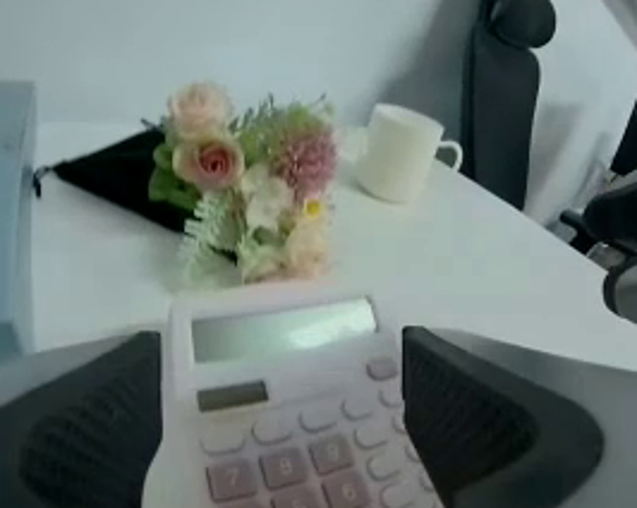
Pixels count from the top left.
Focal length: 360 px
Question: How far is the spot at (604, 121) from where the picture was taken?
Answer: 68.5 inches

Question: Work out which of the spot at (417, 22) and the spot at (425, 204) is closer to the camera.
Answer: the spot at (425, 204)

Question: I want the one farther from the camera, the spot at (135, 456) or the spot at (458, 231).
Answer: the spot at (458, 231)

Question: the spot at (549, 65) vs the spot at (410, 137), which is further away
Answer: the spot at (549, 65)

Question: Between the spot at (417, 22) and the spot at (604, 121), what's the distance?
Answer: 73.7 inches

